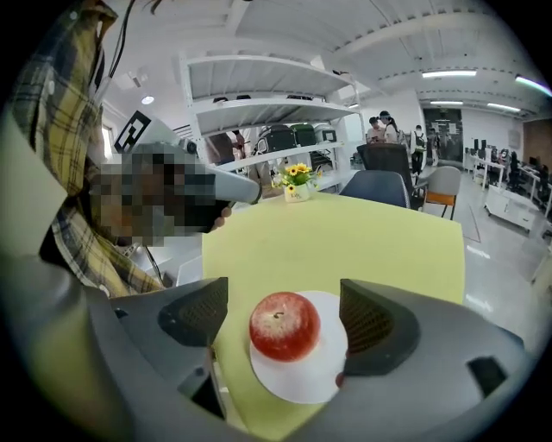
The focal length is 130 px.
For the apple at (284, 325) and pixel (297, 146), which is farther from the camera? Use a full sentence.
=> From the camera's viewpoint, the farther of the apple at (284, 325) and pixel (297, 146) is pixel (297, 146).
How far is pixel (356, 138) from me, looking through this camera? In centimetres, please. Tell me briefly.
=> From the lens, pixel (356, 138) is about 419.5 cm away.
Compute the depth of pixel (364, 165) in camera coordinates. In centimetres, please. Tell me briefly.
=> The camera sees pixel (364, 165) at a depth of 105.3 cm.
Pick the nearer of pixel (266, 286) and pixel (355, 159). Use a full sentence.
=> Of pixel (266, 286) and pixel (355, 159), nearest the camera position is pixel (266, 286).
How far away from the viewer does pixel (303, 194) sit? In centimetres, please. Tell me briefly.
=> From the lens, pixel (303, 194) is about 58.9 cm away.
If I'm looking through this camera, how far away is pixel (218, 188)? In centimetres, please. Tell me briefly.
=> The photo places pixel (218, 188) at a depth of 11.8 cm.
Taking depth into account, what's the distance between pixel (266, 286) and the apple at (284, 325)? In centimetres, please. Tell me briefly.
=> Straight-line distance, pixel (266, 286) to the apple at (284, 325): 14.3 cm.
